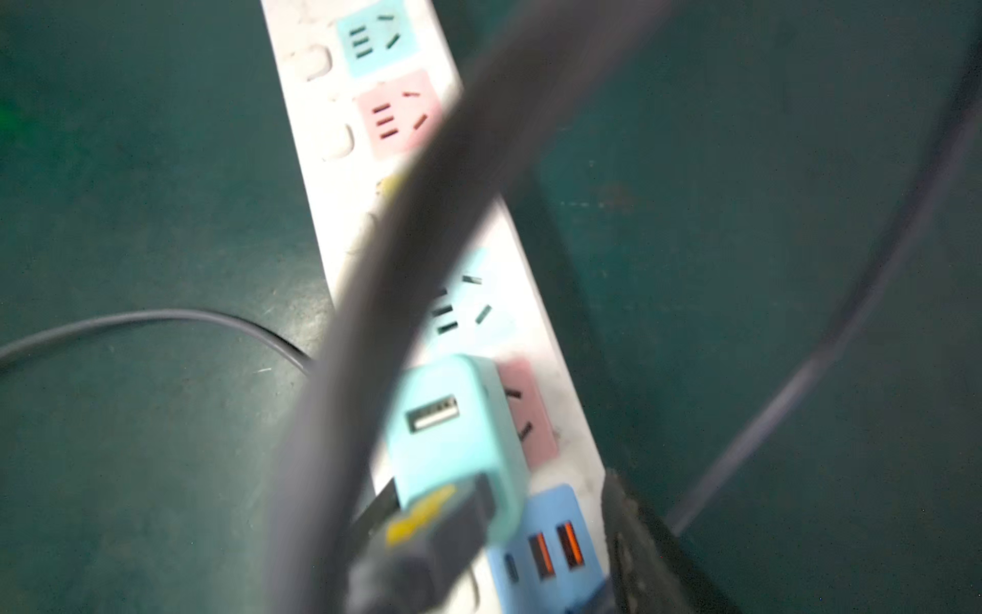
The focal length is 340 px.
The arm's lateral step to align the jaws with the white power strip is 7 cm to the left.
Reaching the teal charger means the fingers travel 1 cm to the left, 2 cm up and 0 cm back.
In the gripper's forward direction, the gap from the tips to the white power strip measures 10 cm.
